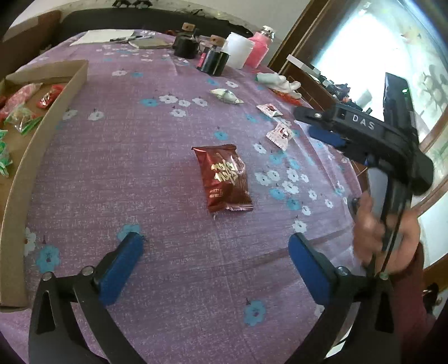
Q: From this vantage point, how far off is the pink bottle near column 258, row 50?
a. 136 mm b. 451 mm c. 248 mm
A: b
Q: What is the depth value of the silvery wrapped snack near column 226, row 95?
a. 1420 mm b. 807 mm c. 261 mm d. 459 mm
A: c
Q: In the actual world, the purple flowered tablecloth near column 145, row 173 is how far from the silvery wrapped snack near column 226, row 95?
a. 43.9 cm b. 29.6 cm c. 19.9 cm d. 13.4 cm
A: c
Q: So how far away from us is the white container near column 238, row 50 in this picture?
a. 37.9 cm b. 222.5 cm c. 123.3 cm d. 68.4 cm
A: a
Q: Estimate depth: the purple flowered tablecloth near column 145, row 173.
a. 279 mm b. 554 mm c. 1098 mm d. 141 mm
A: d
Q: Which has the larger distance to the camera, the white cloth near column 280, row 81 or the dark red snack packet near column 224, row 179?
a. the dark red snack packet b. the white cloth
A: b
